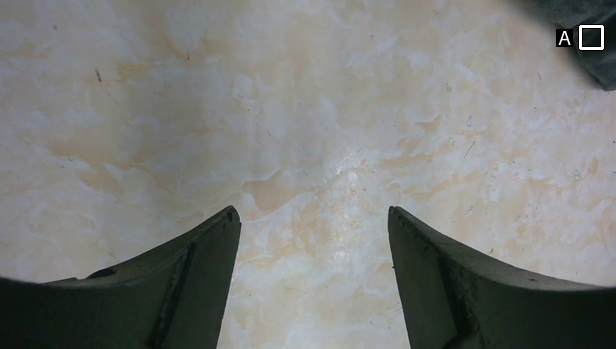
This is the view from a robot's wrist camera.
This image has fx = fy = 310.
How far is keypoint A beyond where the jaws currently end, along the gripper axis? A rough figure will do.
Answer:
~18 cm
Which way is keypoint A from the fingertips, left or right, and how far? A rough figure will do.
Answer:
24 cm right
